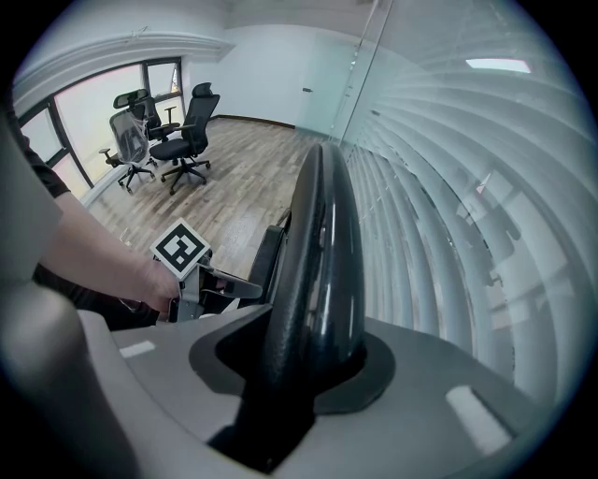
The distance separating the surface at column 227, row 291 and the surface at column 246, row 152 is roughly 2.6 m.
The range from the camera to the surface at column 227, row 291 is 0.2 m.
Depth comparison of the surface at column 246, row 152 and the surface at column 220, row 119: the farther is the surface at column 220, row 119.
Of the surface at column 323, row 129 and the surface at column 221, row 307, the one sitting further away is the surface at column 323, row 129.
Along the camera's viewing axis, the surface at column 214, row 160 is 1.8 m out.
The surface at column 220, row 119 and the surface at column 330, row 265 are 5.9 m apart.
